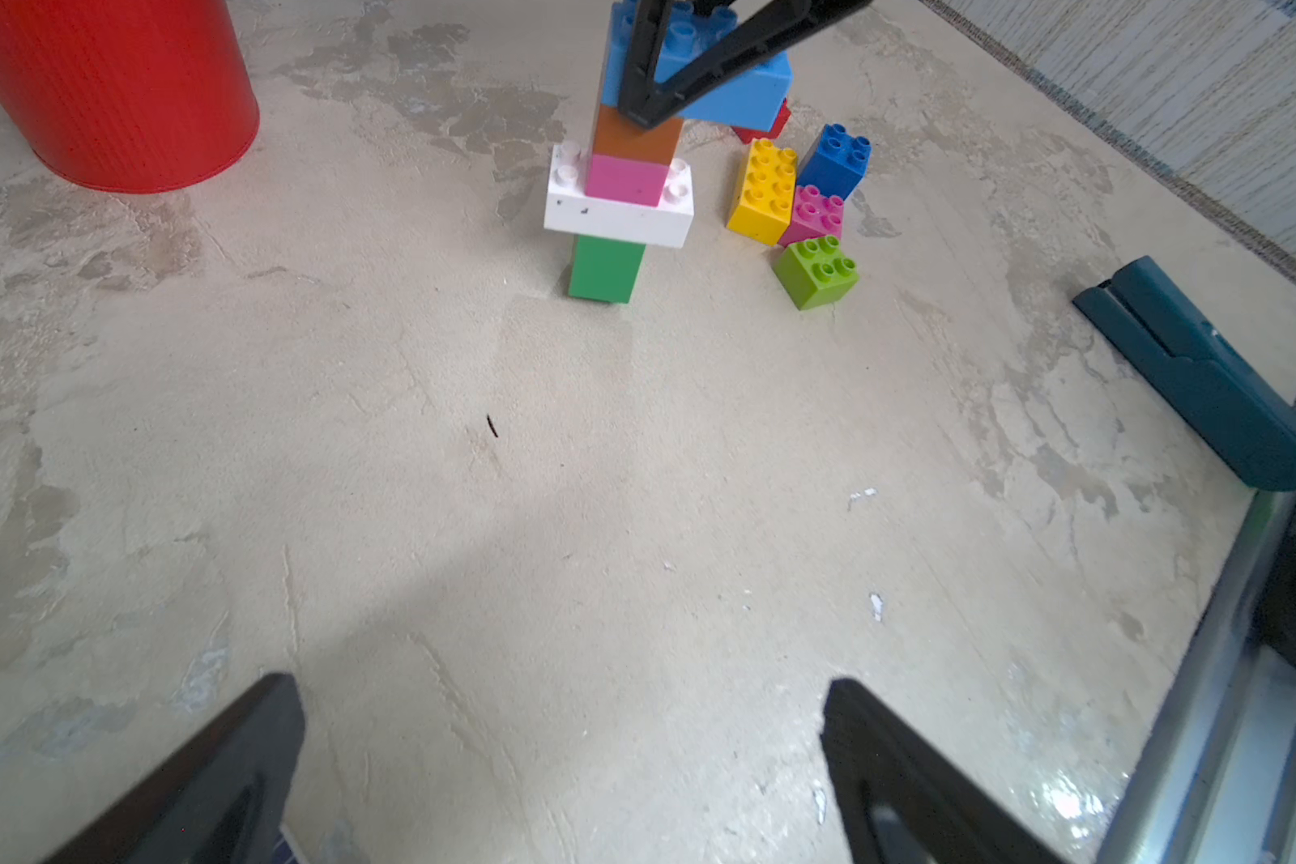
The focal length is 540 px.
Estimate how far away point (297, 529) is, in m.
0.21
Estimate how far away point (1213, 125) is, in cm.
48.0
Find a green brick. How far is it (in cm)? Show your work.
Pixel: (605, 266)
Endpoints: (572, 265), (636, 275)
Size in pixels = √((636 - 572)² + (275 - 265)²) = 65 px
True size ≈ 3.2 cm
Depth = focal length × true size / size in pixels = 540 × 3.2 / 65 = 26.6 cm
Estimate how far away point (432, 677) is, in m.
0.20
